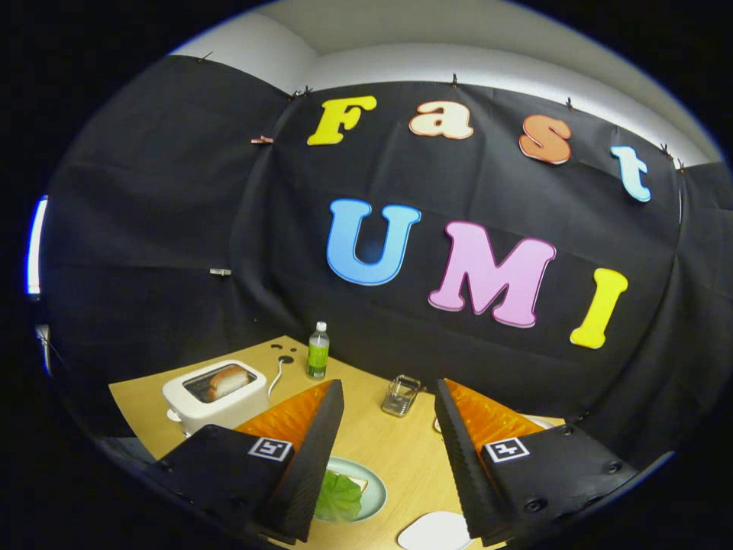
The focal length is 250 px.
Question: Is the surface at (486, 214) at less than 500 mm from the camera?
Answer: No.

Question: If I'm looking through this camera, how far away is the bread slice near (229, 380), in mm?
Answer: 403 mm from the camera.

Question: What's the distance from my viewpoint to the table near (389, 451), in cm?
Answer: That's 43.5 cm.

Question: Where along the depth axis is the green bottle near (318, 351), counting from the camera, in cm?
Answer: Maybe 70.7 cm.

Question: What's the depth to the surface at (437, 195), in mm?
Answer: About 746 mm.

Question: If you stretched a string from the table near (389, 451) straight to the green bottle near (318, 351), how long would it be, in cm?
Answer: Just about 38.8 cm.

